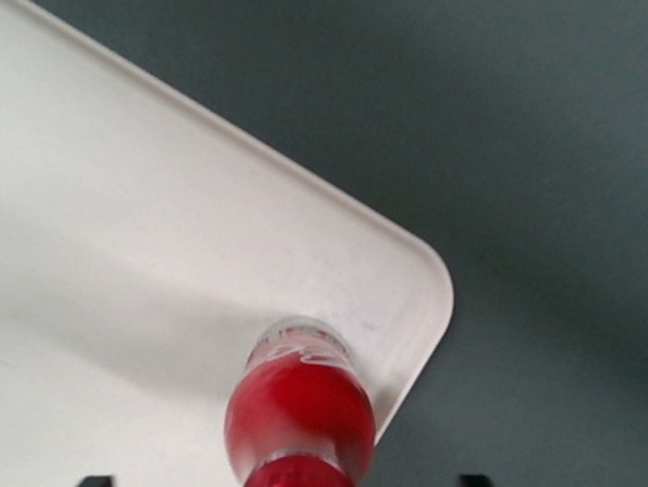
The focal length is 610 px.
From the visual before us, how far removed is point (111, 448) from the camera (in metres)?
0.305

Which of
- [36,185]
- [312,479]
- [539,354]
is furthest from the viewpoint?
[539,354]

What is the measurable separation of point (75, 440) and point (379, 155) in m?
0.216

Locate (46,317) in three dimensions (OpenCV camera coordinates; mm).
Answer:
(-141, 38, 302)

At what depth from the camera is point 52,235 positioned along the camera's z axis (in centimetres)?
30.3

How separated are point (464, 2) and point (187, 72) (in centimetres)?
14.8

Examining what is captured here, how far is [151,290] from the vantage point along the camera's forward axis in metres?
0.307

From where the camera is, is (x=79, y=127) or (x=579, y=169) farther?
(x=579, y=169)

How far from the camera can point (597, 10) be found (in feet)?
1.076

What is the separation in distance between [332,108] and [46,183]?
0.150 m

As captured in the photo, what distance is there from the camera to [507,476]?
1.057 feet

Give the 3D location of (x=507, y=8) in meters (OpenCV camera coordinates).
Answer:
(0.096, -0.123, 0.324)

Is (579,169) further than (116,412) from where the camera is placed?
Yes

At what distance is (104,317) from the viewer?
1.000ft

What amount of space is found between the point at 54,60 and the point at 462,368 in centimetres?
26.3

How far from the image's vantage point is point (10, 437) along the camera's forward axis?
300 mm

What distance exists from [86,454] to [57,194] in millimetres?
134

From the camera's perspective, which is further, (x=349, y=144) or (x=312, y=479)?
(x=349, y=144)

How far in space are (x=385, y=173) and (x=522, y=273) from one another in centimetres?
9.1

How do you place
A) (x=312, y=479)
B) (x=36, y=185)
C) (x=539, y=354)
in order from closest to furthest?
(x=312, y=479), (x=36, y=185), (x=539, y=354)

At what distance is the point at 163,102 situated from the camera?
1.011 ft

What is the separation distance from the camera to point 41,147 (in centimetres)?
30.3

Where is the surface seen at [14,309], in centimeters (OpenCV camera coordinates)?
(-15.7, 3.3, 30.1)
